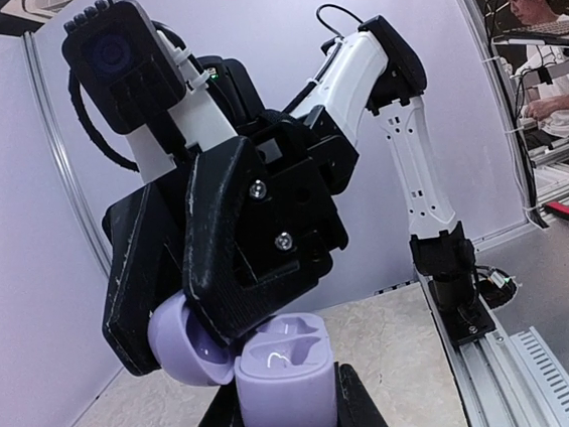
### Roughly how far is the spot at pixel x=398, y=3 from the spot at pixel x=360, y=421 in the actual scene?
743mm

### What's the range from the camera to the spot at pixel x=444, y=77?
629mm

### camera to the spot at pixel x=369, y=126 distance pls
687mm

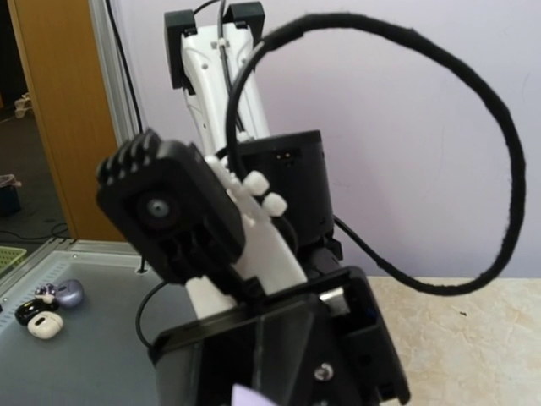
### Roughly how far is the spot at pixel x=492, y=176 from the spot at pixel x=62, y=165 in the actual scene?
1263mm

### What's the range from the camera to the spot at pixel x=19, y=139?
4199mm

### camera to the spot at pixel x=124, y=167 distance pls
132mm

